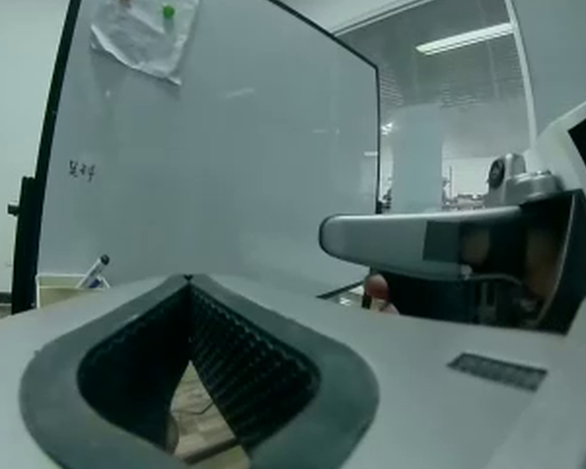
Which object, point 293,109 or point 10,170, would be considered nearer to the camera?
point 293,109

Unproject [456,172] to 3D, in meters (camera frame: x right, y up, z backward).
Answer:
(0.972, 0.306, -1.729)

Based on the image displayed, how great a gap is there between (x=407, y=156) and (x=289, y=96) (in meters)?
1.31

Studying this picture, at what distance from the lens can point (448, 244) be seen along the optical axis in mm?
145

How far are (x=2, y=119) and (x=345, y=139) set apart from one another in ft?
7.24

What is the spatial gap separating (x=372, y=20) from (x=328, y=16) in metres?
0.42

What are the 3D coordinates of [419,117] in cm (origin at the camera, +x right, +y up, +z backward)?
(82.3, 66.8, -178.0)

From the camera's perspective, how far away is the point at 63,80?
328mm

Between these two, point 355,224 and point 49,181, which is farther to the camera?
point 49,181

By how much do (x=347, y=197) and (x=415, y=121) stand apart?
1.09m

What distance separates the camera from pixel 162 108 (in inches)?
19.04

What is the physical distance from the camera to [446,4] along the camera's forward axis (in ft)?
5.01

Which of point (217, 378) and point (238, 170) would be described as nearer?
point (217, 378)

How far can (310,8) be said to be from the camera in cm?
210.5

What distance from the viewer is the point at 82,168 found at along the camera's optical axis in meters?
0.40

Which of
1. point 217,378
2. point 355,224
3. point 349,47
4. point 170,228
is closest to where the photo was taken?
point 217,378

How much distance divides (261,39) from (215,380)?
77.3 cm

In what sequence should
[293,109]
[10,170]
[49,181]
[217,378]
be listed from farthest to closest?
[10,170] > [293,109] > [49,181] > [217,378]

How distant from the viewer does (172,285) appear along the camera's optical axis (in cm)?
10.3

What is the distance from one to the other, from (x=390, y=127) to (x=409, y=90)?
0.912 feet

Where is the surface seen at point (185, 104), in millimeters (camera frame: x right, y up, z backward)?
(-208, 258, -522)

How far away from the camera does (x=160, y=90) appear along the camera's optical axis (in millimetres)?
471

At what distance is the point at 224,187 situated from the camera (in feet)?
2.10
